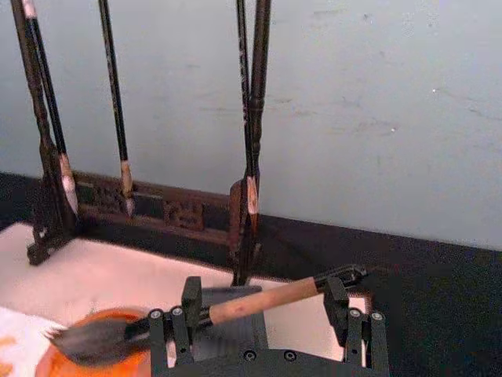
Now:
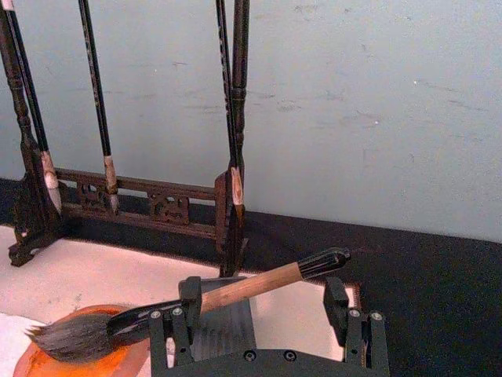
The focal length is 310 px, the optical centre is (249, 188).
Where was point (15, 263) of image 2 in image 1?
[33, 262]
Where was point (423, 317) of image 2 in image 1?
[436, 330]
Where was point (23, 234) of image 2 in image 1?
[41, 234]
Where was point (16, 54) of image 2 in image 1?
[37, 60]
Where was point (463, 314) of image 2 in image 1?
[478, 329]
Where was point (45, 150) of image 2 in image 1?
[63, 152]
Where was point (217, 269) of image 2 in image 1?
[230, 275]
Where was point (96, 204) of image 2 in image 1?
[111, 207]
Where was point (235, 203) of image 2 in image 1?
[250, 211]
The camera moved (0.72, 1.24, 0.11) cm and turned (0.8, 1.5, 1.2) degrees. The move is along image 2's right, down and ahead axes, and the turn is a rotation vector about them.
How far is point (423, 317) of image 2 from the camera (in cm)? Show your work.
In image 1: (436, 330)
Lens distortion: small
With the camera's turn undone = (436, 330) rotated by (-0.8, -1.5, -1.2) degrees = (429, 329)
Disparity in y = 329 - 317 = 12 px
Pixels from centre = 329 - 188 = 141 px
Depth = (focal length * move down - pixels from centre * move ahead) / disparity = (310 * 1.24 - 141 * 0.11) / 12 = (384.4 - 15.51) / 12 = 368.89 / 12 = 30.7 cm
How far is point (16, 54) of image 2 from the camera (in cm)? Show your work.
In image 1: (37, 60)
Lens distortion: small
With the camera's turn undone = (37, 60) rotated by (-0.8, -1.5, -1.2) degrees = (23, 67)
Disparity in y = 67 - 54 = 13 px
Pixels from centre = 67 - 188 = -121 px
Depth = (focal length * move down - pixels from centre * move ahead) / disparity = (310 * 1.24 - (-121) * 0.11) / 13 = (384.4 - (-13.31)) / 13 = 397.71 / 13 = 30.6 cm
